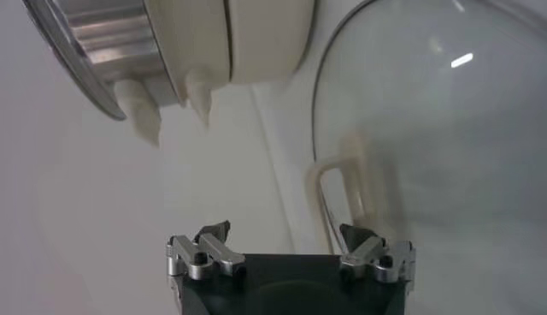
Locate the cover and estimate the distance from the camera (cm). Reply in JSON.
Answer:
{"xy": [426, 128], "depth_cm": 19.0}

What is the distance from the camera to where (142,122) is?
0.26 metres

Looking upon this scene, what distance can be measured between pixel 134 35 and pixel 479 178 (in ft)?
0.85

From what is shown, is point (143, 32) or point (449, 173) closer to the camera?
point (449, 173)

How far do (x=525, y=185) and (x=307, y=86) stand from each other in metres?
0.25

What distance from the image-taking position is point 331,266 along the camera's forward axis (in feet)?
0.53

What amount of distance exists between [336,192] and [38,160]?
562 mm

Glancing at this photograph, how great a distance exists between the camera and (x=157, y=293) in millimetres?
571

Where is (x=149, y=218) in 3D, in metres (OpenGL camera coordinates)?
(-0.257, -0.122, -0.573)

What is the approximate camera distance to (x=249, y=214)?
0.61m

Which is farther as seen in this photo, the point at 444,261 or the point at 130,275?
the point at 130,275

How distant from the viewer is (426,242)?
8.67 inches

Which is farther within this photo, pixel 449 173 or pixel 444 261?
pixel 444 261

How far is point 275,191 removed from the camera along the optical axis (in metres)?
0.62

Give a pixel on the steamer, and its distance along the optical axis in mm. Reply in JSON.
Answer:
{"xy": [102, 50], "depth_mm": 217}

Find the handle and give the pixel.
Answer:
[343,197]

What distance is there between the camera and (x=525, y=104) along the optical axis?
13.1cm

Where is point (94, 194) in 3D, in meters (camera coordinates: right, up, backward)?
(-0.358, -0.071, -0.553)

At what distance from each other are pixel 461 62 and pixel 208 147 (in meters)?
0.51

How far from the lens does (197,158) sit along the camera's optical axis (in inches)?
23.41
